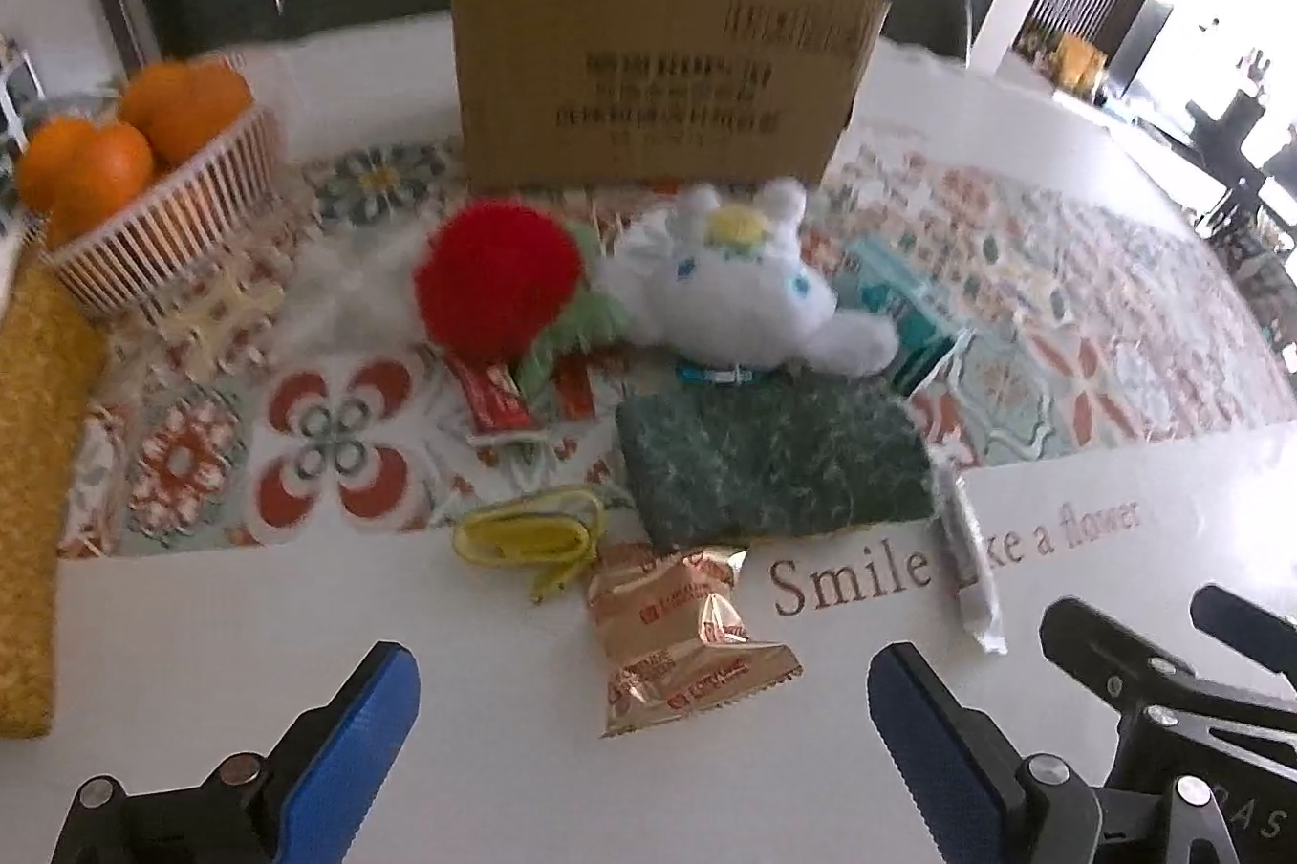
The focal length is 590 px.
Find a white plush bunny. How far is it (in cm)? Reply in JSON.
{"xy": [722, 287], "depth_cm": 23.7}
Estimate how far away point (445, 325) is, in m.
0.234
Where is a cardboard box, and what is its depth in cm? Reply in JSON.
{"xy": [610, 50], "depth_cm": 24.2}
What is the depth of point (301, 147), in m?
0.341
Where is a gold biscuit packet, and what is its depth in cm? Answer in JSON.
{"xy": [668, 623], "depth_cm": 19.1}
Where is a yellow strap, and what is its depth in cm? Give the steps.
Position in the image: (551, 529)
Edges: (521, 497), (546, 597)
Size in pixels = √((546 - 521)² + (597 - 497)²) = 103 px
Real size ≈ 3.9 cm
Distance from the camera = focal length × real size / size in pixels = 590 × 3.9 / 103 = 22.3 cm
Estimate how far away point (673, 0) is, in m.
0.217
